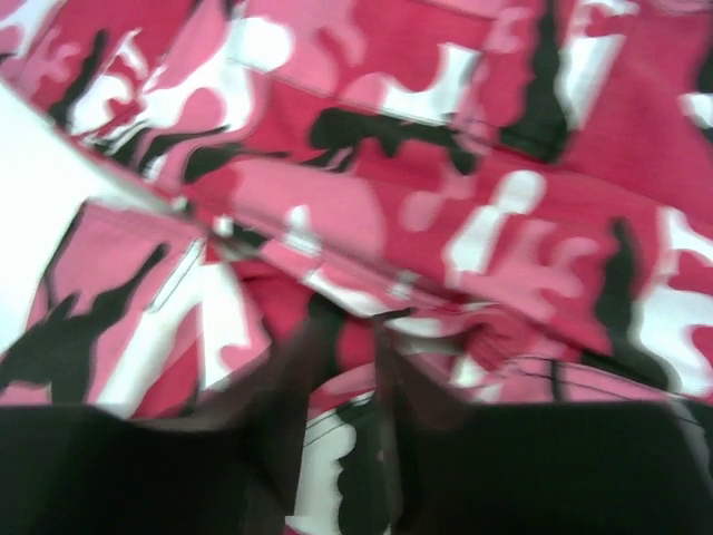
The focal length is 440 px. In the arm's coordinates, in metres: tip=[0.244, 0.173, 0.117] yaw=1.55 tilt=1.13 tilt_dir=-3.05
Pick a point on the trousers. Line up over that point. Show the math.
Trousers: pixel (500, 166)
Where the gripper would land: (381, 342)
Gap right in the picture ~ 0.062 m
Gap up in the picture ~ 0.085 m
Picture right, in the arm's axes = (cos(yaw), sin(yaw)) = (cos(1.55), sin(1.55)) = (0.021, 1.000)
Picture up, in the arm's axes = (-sin(yaw), cos(yaw)) = (-1.000, 0.021)
Move = gap right * picture right + gap up * picture up = 0.062 * (0.021, 1.000) + 0.085 * (-1.000, 0.021) = (-0.084, 0.064) m
New position = tip + move = (0.244, 0.173) + (-0.084, 0.064) = (0.160, 0.237) m
Length of the move = sqrt((-0.084)**2 + 0.064**2) = 0.106 m
Lined up to begin with (within 0.02 m)? 0.106 >= 0.02, so no
